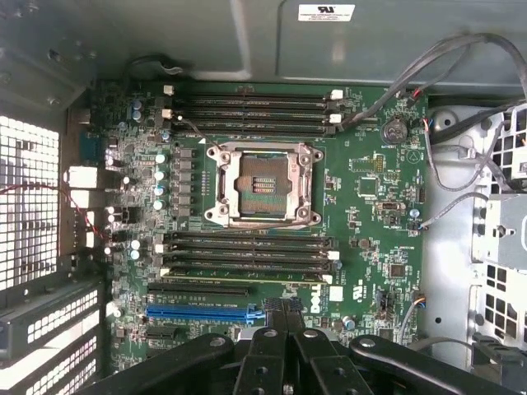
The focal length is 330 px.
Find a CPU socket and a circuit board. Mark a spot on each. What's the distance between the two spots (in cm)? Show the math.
CPU socket: at (264, 178), depth ≈ 28.9 cm
Circuit board: at (227, 236), depth ≈ 28.9 cm
Offset across the image ≈ 6.1 cm
Depth offset = 28.9 − 28.9 = 0.0 cm
Total distance = √(offset across the image² + depth offset²) = √(6.1² + 0.0²) = 6.1 cm
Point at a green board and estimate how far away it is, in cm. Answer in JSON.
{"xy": [363, 173], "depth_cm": 28.9}
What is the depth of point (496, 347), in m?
0.263
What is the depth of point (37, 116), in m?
0.231
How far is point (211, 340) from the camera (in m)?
0.096
